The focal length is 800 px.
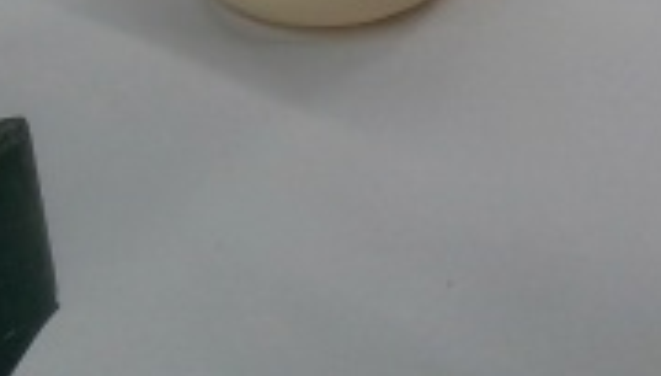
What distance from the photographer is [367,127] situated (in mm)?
236

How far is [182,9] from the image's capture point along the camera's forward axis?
0.290 m

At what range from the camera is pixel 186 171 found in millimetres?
228

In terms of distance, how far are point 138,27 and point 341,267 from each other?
0.434ft

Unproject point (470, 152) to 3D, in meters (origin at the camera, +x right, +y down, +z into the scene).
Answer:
(0.040, -0.010, 0.223)

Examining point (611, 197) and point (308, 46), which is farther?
point (308, 46)

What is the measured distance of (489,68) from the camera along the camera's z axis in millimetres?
252

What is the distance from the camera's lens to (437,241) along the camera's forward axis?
0.660 feet

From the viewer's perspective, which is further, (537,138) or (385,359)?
(537,138)

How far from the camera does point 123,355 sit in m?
0.186

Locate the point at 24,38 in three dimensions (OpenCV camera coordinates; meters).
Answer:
(-0.104, -0.051, 0.283)

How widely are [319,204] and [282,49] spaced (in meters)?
0.074

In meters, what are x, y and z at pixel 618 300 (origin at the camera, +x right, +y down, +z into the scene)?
(0.068, 0.026, 0.183)

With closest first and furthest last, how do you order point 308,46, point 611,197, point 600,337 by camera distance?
point 600,337 < point 611,197 < point 308,46

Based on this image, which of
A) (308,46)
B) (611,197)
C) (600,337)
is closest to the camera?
(600,337)

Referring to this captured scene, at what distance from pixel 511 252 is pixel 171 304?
0.273ft

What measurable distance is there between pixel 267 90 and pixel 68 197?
2.64 inches

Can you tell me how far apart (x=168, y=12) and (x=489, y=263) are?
0.512 feet

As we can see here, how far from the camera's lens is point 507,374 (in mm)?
172

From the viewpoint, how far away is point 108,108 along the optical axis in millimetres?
251

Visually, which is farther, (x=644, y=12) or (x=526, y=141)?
(x=644, y=12)

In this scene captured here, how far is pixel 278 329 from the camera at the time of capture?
0.187 meters
